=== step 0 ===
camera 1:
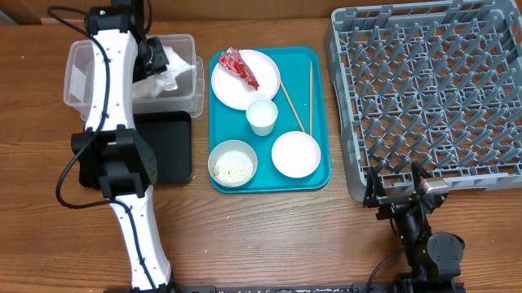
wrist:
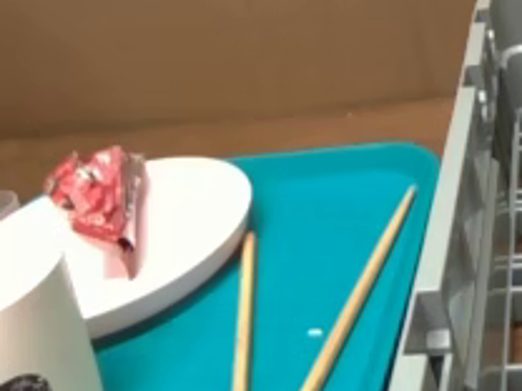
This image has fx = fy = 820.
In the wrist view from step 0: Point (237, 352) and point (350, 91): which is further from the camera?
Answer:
Point (350, 91)
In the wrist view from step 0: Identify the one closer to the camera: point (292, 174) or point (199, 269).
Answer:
Point (199, 269)
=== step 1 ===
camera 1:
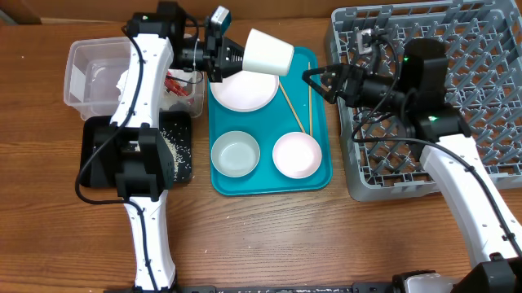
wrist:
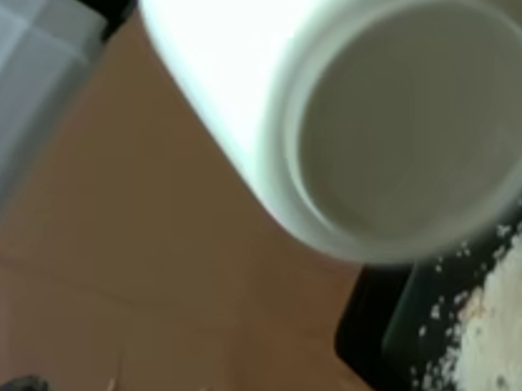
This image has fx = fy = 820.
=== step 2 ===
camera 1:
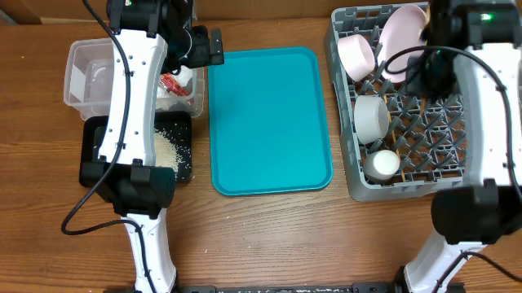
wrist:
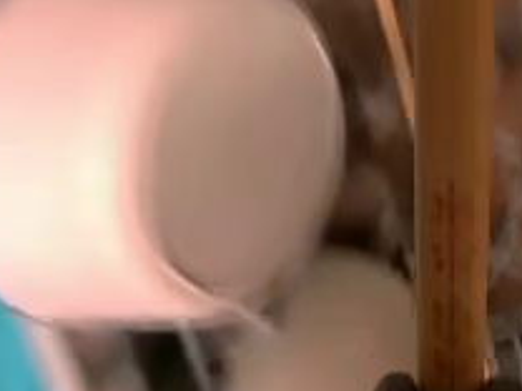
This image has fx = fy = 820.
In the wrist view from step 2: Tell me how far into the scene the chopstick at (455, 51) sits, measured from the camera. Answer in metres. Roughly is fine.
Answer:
0.08 m
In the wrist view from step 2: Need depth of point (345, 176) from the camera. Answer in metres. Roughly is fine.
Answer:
0.32 m
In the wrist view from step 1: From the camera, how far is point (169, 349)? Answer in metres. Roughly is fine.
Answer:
1.03 m
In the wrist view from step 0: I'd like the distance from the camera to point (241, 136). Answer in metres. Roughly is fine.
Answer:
0.67 m
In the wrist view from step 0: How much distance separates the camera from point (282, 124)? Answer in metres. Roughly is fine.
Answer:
0.67 m
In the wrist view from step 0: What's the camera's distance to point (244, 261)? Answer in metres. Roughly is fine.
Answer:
0.48 m
